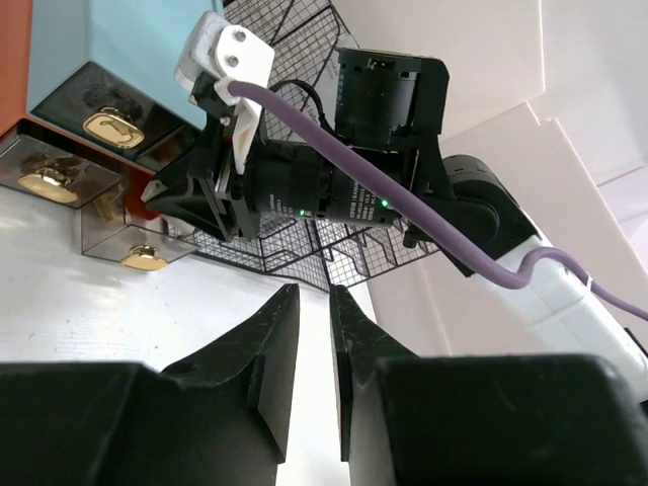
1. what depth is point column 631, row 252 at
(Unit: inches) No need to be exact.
Its depth is about 30 inches.
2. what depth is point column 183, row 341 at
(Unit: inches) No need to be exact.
Its depth is about 16 inches.
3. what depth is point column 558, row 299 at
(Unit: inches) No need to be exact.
Its depth is about 11 inches.
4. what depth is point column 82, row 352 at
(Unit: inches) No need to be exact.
Its depth is about 12 inches.
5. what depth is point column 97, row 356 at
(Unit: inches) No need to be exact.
Its depth is about 13 inches.
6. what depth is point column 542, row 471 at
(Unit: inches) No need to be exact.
Its depth is about 1 inch.
